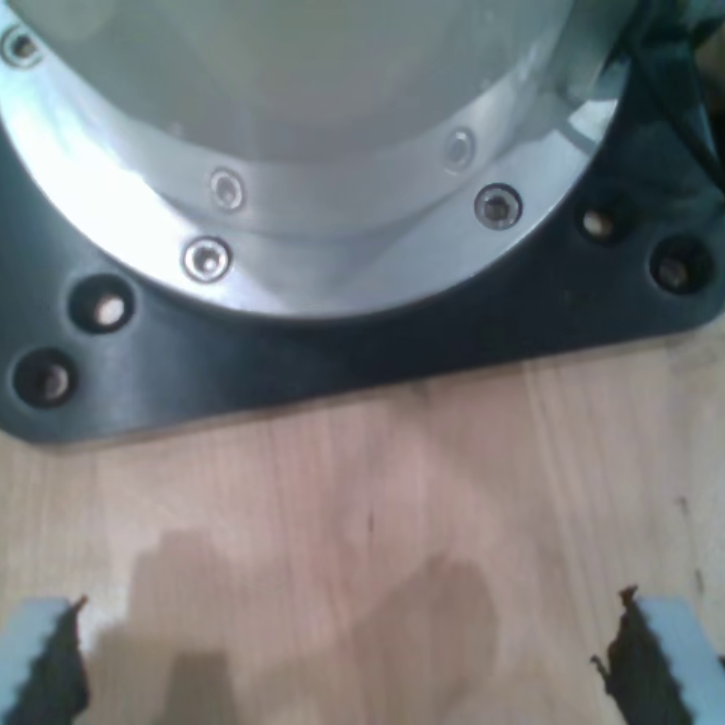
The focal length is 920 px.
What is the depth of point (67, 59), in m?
0.09
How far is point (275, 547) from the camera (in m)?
0.18
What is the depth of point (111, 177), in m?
0.14
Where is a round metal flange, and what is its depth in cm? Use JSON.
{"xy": [316, 249], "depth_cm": 13.9}
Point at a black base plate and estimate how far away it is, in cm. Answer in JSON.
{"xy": [182, 363], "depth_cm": 17.7}
